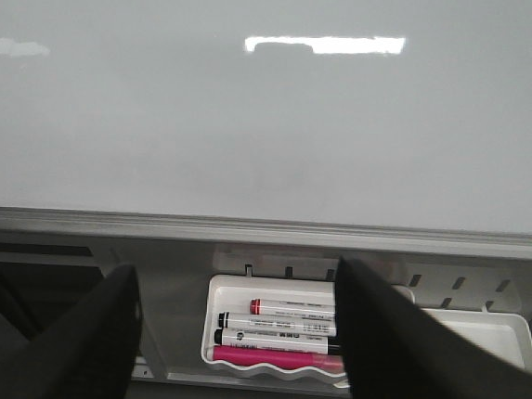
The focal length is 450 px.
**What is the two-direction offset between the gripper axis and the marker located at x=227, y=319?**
left 0.007 meters, down 0.215 meters

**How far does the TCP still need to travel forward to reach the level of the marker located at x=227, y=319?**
0.256 meters

